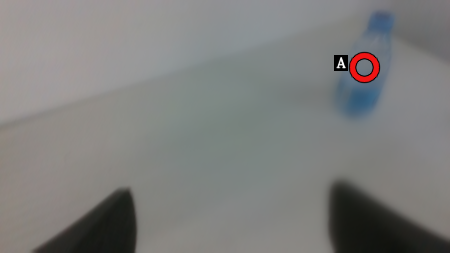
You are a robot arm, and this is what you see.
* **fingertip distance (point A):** 41.6 cm
